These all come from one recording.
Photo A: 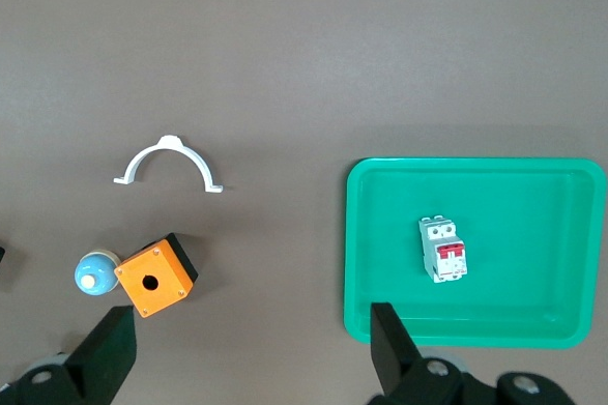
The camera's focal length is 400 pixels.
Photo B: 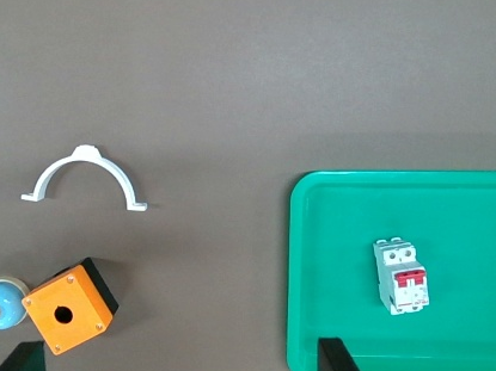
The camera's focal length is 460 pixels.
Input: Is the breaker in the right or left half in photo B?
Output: right
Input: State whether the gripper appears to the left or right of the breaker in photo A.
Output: left
